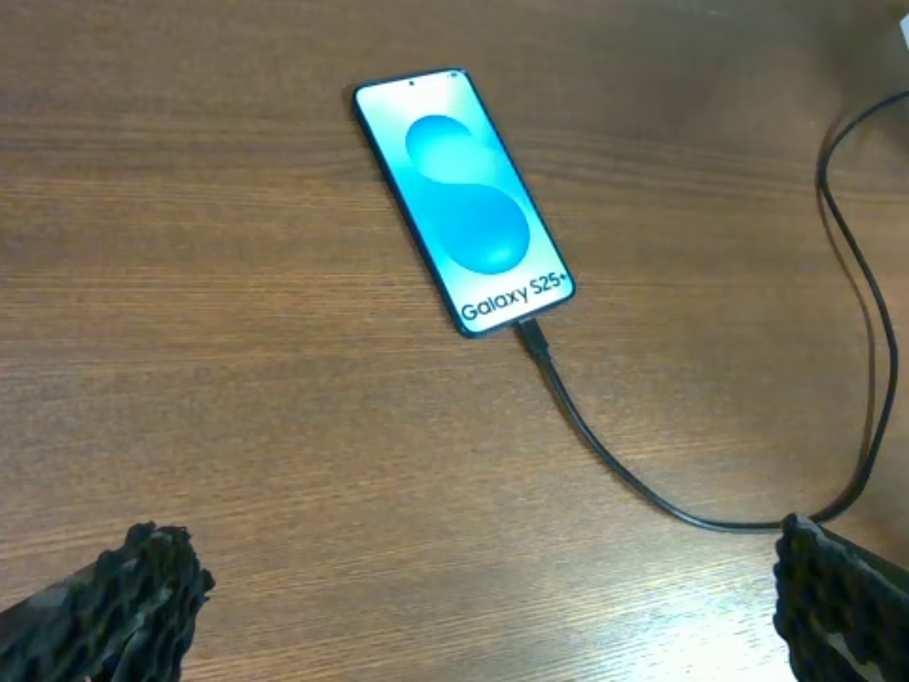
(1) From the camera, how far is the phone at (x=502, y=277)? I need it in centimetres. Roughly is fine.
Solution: It's about 33 cm away.
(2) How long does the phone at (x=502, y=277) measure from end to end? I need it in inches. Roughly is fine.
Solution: It measures roughly 6 in.
